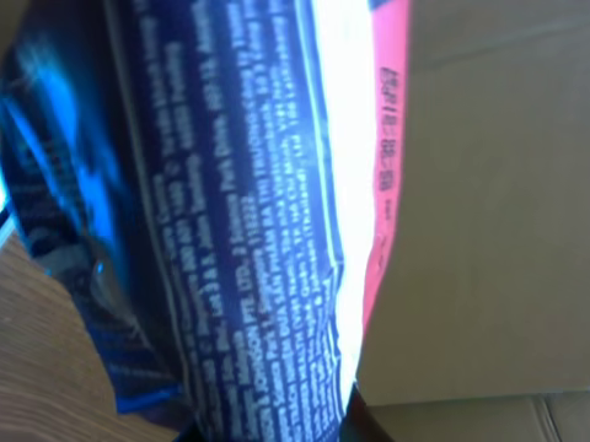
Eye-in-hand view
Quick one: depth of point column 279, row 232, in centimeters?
5.7 cm
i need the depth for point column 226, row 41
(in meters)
0.051 m
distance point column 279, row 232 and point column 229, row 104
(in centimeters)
1.9 cm
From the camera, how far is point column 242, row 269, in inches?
2.2 in
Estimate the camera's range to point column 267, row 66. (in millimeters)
52 mm
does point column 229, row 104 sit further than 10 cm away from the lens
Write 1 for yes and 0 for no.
0
